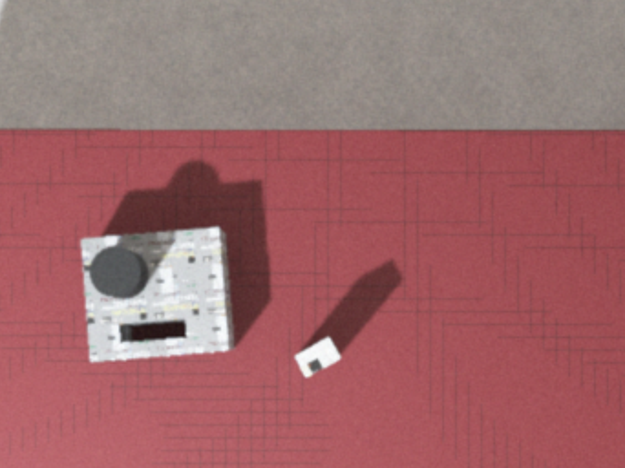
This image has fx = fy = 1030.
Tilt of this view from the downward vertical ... 6°
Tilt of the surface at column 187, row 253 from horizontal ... 0°
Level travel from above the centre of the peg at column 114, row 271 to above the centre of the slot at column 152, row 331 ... 6.7cm
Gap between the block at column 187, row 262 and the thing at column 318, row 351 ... 7.1cm
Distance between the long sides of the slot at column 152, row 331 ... 2.0cm
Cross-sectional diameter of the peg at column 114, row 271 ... 5.2cm
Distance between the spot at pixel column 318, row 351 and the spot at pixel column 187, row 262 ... 17.3cm
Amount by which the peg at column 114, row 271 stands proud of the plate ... 5.0cm
